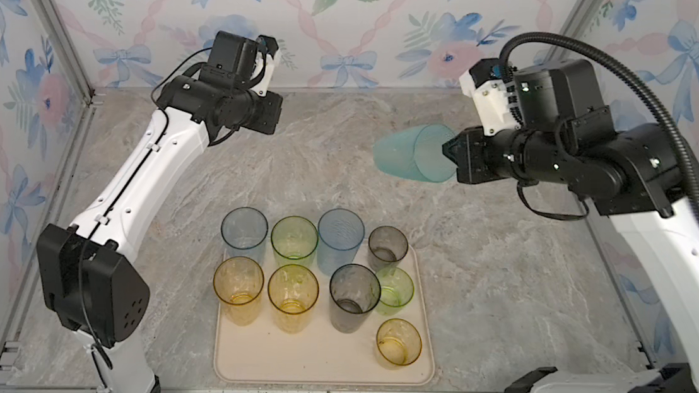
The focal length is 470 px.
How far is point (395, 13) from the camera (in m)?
1.12
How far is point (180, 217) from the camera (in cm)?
100.8
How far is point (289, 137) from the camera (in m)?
1.16
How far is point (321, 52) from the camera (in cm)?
120.2
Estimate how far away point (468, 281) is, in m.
0.92
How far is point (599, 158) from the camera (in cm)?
42.0
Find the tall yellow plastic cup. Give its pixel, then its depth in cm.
(286, 289), 82.3 cm
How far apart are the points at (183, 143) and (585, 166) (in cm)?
40.6
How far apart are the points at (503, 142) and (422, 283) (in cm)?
45.5
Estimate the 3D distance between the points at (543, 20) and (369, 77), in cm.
43.1
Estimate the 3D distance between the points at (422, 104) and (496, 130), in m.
0.67
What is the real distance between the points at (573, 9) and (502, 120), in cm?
72.2
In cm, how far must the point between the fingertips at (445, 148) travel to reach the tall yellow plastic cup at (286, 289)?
36.9
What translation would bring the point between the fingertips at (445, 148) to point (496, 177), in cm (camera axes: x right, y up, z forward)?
3.1, -3.4, -9.3
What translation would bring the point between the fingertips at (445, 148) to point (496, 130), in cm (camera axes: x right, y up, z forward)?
2.8, 2.3, -9.9
